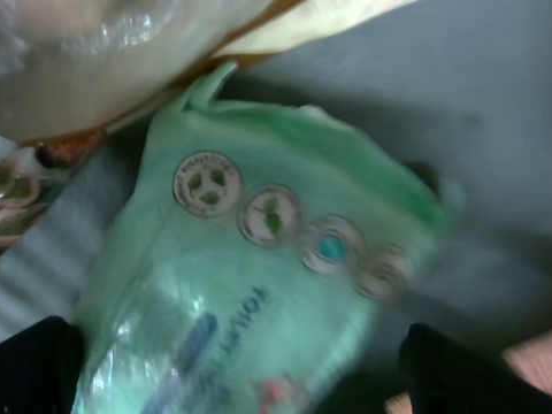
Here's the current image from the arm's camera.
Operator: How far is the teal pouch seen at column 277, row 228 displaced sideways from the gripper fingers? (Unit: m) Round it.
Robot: That's 0.01 meters to the right.
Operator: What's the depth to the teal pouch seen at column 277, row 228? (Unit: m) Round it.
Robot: 0.08 meters, roughly.
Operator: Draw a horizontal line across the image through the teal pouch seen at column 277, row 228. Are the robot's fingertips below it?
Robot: Yes.
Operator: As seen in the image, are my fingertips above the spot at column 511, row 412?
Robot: Yes.
